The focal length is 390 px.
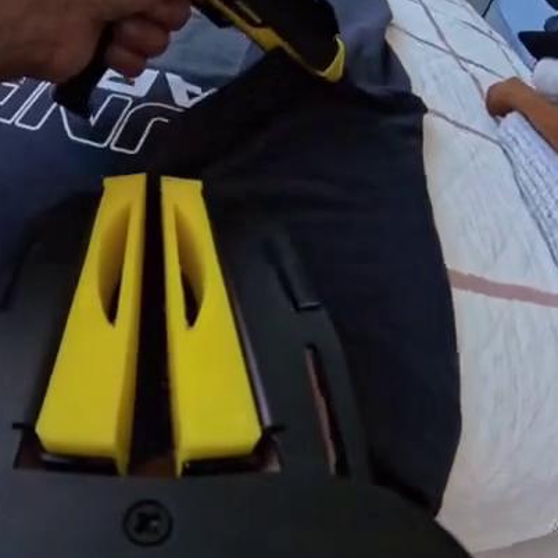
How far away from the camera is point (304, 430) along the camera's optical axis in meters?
0.069

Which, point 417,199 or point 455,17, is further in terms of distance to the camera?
point 455,17

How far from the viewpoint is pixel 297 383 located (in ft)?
0.245

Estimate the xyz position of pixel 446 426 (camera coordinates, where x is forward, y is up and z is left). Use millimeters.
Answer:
(183, -72, -85)

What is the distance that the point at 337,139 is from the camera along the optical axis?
0.813ft

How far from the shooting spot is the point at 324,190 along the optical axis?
0.737 ft

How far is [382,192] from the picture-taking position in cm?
23.9

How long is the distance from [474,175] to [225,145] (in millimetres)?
227

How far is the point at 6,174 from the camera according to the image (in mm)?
159

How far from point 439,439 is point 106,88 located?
0.272m

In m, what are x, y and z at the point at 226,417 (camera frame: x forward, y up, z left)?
(0.067, -0.025, 0.008)

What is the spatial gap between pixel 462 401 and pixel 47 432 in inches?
8.15

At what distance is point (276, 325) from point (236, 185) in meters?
0.133

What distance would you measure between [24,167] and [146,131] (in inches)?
2.88

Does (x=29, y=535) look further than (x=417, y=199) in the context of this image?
No

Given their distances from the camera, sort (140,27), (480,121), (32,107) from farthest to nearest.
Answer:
(480,121)
(32,107)
(140,27)

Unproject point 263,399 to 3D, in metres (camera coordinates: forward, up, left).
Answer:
(0.071, -0.022, 0.002)

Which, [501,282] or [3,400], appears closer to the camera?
[3,400]

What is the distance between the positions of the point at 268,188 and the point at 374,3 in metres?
0.441

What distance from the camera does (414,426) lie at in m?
0.182

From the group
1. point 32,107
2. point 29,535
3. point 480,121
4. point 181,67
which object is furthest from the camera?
point 480,121

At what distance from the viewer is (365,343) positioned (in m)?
0.191

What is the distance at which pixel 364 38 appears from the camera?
1.159 feet
